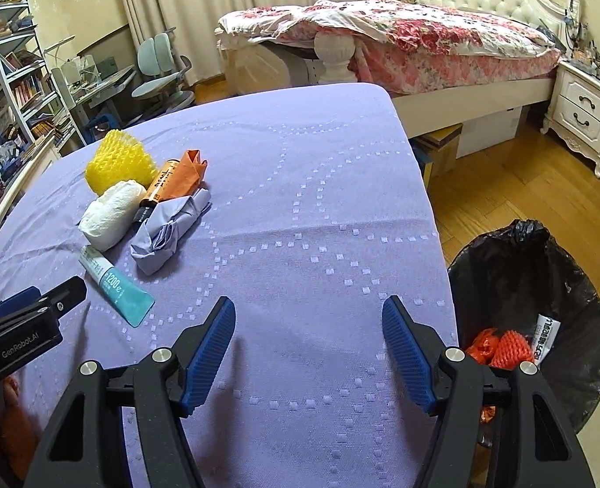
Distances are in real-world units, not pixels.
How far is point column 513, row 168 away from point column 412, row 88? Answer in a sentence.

A straight line from point column 513, row 168 to point column 412, row 88 would be 0.788 metres long.

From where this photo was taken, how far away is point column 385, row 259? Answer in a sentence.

The estimated depth of point column 385, row 259 from the camera is 0.137 metres.

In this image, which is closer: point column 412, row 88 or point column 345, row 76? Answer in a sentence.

Between point column 412, row 88 and point column 345, row 76, the one more in the foreground is point column 345, row 76.

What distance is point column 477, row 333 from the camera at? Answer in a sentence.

The z-distance from the camera to point column 477, row 333 is 0.277 metres.

